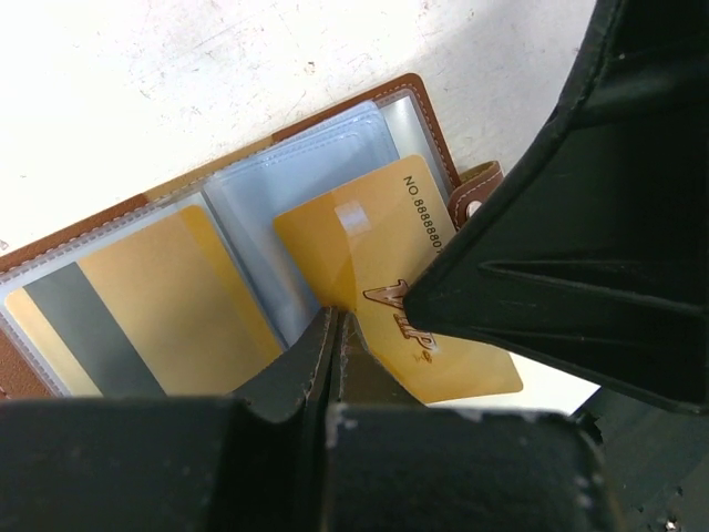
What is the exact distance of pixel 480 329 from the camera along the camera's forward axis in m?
0.120

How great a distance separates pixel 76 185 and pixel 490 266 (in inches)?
4.62

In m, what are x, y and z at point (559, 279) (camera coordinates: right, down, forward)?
(0.046, 0.002, 0.096)

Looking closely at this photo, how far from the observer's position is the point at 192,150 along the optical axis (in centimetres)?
13.4

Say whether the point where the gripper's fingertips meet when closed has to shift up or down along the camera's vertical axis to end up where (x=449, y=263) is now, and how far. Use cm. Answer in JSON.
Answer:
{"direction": "up", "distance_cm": 1.9}

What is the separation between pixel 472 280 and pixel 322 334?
0.138 feet

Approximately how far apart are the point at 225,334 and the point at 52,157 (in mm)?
69

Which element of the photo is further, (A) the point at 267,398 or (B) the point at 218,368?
(B) the point at 218,368

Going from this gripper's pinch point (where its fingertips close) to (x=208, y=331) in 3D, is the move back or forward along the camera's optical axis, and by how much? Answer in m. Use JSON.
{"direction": "back", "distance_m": 0.021}

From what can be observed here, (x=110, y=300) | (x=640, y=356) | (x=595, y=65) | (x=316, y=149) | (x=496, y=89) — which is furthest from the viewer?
(x=496, y=89)

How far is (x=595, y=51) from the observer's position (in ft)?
0.218

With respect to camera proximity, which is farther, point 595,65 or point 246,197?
point 246,197

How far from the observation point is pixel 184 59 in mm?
130

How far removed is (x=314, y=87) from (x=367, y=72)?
20mm

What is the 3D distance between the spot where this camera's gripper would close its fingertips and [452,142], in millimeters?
81

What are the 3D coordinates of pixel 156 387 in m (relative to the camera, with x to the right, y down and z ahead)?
(-0.055, 0.033, 0.122)

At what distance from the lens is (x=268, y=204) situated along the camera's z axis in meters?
0.137

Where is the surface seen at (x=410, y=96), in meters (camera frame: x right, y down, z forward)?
(0.021, -0.061, 0.153)

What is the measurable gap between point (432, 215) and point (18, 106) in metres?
0.117

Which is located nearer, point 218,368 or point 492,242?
point 492,242

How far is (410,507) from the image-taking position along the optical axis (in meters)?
0.029

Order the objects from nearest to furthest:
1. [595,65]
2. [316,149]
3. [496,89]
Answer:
[595,65]
[316,149]
[496,89]

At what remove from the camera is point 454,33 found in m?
0.160

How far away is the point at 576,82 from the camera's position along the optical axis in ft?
0.232

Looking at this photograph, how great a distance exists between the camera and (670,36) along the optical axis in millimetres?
65

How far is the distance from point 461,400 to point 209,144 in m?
0.118

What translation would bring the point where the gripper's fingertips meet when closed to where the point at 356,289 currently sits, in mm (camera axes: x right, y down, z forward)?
(6, -11, -10)
